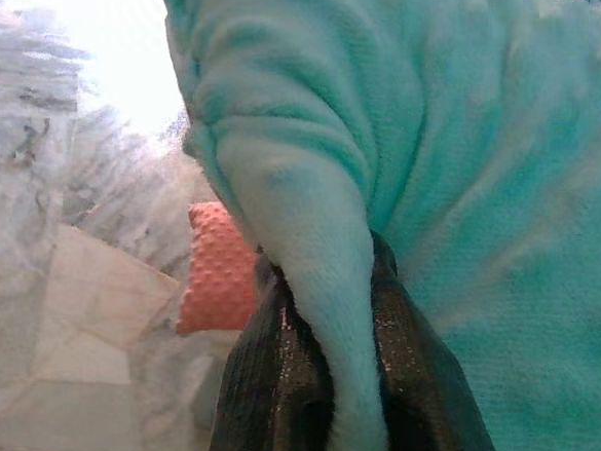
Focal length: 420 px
(1) Find the distance between the surface at (5, 157) and the camera. Answer in cm. Return JSON.
Solution: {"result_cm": 118.3}
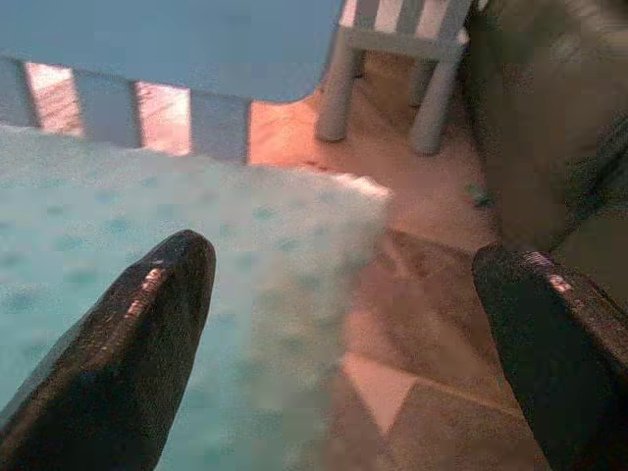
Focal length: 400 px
(2) Find the distance between the surface at (595, 315) and the camera. Answer in cm. Return JSON.
Solution: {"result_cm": 6.5}
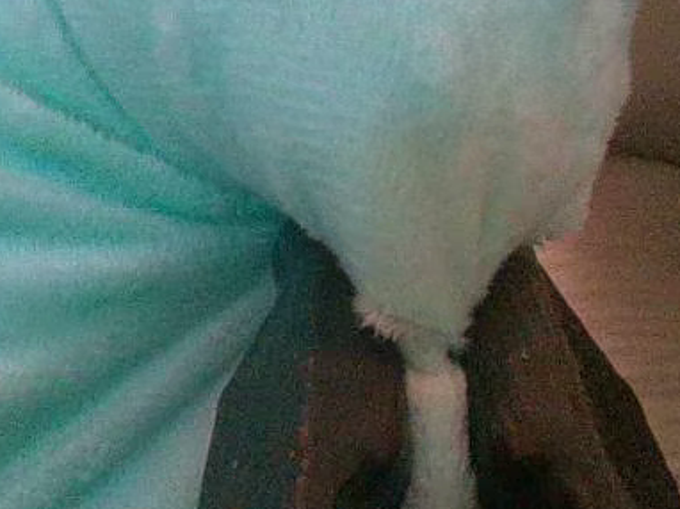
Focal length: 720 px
(3) Find the distance between the fabric @ (424, 230) and the camera. Answer in cm. Return JSON.
Solution: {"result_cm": 6.3}
